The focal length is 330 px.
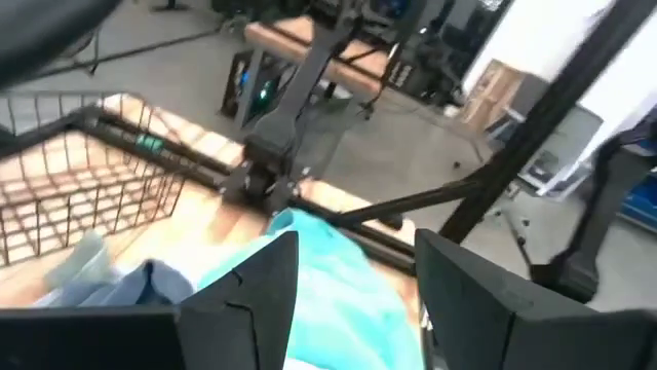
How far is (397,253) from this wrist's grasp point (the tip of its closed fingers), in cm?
60.1

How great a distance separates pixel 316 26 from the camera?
19.85 inches

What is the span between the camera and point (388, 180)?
8.764 feet

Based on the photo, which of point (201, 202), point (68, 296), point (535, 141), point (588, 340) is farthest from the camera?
point (201, 202)

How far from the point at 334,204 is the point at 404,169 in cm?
232.3

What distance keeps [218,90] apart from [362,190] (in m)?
1.402

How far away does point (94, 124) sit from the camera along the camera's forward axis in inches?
24.19

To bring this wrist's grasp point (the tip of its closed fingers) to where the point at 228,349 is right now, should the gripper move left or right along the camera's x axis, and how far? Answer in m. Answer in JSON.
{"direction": "left", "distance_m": 0.025}

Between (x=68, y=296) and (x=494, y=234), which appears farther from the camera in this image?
(x=494, y=234)

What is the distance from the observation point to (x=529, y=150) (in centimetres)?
49.4

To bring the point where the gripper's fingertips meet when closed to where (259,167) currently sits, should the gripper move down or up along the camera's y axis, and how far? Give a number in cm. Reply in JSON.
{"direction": "up", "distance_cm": 5.8}

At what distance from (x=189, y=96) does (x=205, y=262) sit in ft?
7.373

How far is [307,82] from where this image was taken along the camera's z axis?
54.2cm

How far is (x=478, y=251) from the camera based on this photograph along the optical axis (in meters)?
2.376

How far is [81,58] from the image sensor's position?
228.6cm

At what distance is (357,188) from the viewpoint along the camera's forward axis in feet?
7.873

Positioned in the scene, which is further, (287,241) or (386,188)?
(386,188)

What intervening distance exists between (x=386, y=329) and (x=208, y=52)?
3.384 metres

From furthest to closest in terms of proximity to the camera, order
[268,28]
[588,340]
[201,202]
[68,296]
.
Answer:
[268,28] → [201,202] → [68,296] → [588,340]

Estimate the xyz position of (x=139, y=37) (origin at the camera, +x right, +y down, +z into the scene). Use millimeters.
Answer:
(-1684, -1324, 2894)

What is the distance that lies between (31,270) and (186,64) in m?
2.824

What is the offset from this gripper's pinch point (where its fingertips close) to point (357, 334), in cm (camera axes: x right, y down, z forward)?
(2.0, 14.1, 25.4)

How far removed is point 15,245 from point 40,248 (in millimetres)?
25

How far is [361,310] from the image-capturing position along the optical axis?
383 millimetres

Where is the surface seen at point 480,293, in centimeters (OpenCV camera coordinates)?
(3.1, 2.2, 6.9)

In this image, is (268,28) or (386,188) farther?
(386,188)

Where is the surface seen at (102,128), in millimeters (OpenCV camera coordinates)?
(-428, -111, 616)
